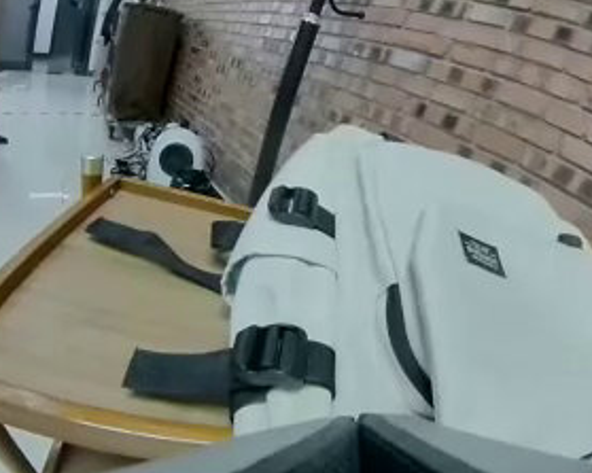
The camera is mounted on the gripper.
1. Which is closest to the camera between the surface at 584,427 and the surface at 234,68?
The surface at 584,427.
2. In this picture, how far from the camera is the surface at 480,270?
7.4 inches.
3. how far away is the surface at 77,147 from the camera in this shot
89.1 inches.
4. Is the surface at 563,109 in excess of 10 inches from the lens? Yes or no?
Yes.
